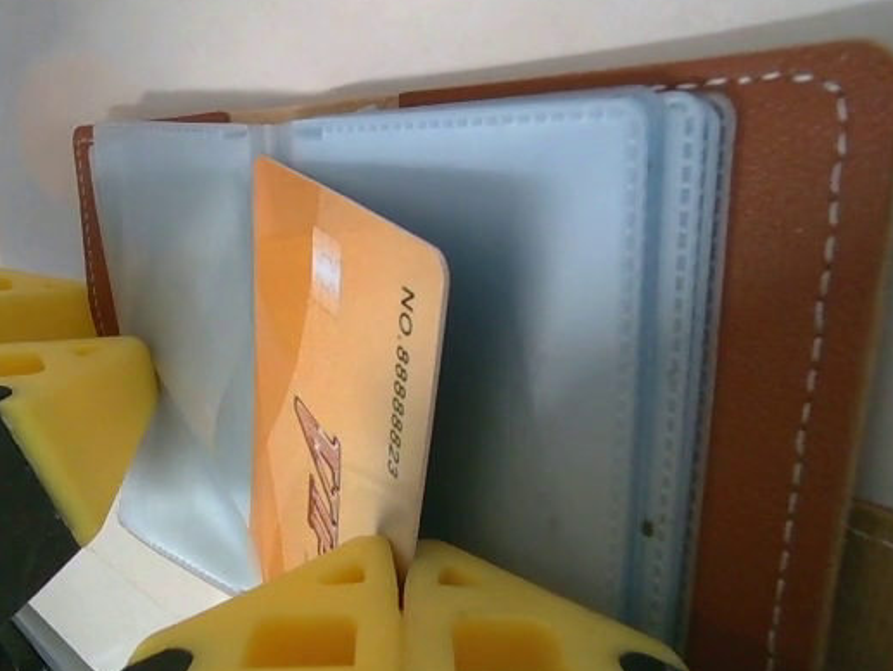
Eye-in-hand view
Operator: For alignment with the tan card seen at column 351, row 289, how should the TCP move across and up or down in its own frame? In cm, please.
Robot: left: 0.7cm, then up: 3.8cm
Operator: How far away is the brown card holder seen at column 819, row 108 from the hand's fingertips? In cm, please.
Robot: 7.3cm
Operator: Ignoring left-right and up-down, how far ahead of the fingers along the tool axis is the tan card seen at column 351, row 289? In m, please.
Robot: 0.011m
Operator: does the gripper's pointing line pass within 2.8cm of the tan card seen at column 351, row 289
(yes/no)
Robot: no
